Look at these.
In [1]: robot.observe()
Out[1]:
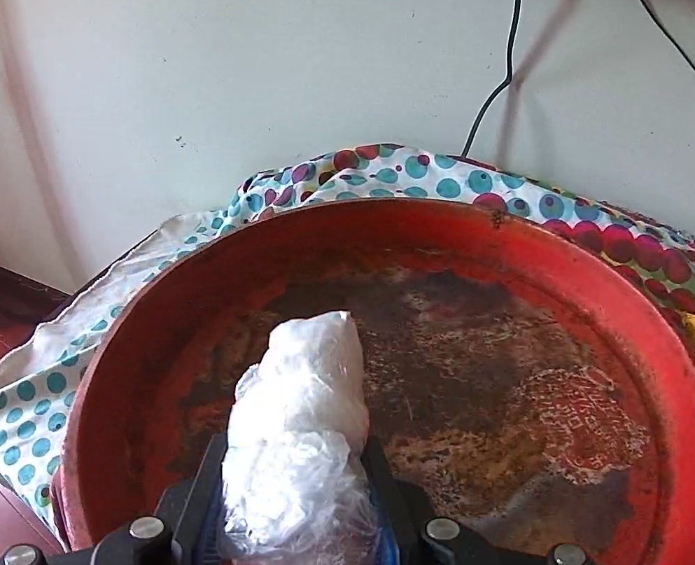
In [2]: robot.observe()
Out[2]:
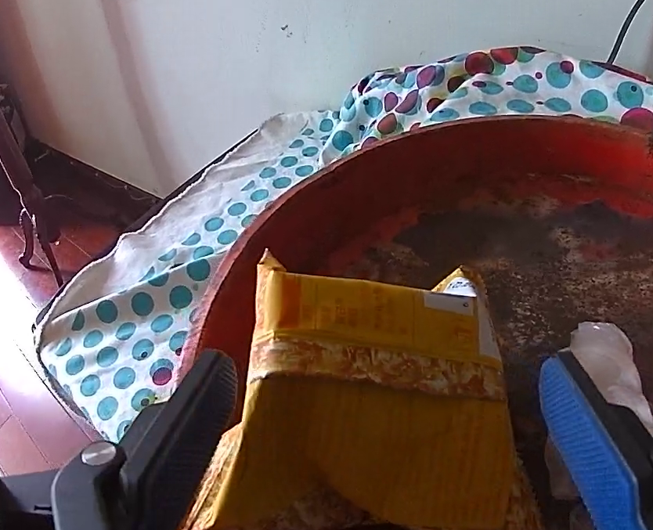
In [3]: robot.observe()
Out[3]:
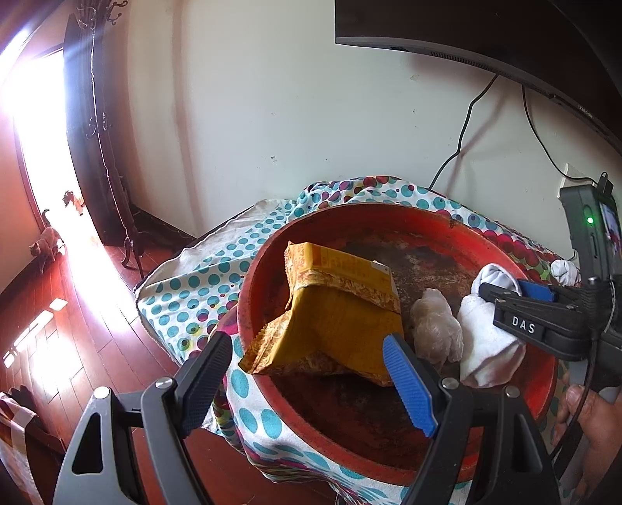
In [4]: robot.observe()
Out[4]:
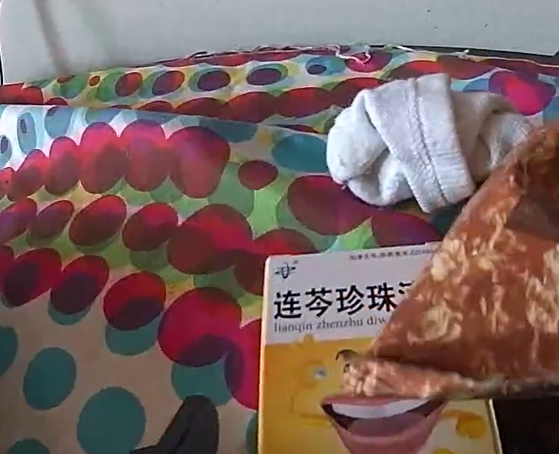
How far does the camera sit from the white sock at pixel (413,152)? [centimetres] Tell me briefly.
Looks like 13.8 cm.
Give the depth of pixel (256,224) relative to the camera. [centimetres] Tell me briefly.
About 17.8 cm.
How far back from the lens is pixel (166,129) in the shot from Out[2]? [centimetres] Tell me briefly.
Around 101.8 cm.
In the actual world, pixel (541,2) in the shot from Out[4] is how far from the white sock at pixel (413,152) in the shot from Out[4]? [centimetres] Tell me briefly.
That's roughly 18.7 cm.
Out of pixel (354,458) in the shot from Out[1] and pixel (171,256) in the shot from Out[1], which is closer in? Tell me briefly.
Pixel (354,458) in the shot from Out[1], it seems.
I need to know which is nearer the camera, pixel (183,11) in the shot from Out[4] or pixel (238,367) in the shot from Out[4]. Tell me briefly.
Pixel (238,367) in the shot from Out[4] sits closer.
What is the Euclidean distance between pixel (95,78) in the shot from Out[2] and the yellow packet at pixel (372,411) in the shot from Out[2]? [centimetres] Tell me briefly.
I'd say 127.0 cm.
